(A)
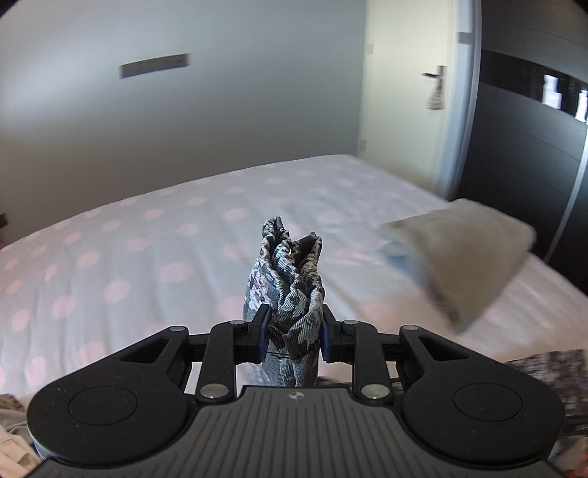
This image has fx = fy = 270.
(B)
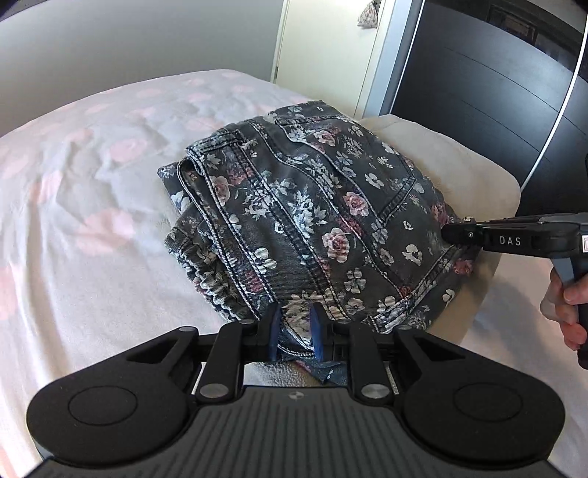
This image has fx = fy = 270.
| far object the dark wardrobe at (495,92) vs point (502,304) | The dark wardrobe at (495,92) |
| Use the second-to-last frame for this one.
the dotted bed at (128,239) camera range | 63.9 centimeters |
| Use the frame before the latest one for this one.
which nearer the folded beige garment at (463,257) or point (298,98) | The folded beige garment at (463,257) |
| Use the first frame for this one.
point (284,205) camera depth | 81.0 centimeters |
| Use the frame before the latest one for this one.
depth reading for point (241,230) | 68.7 centimeters |
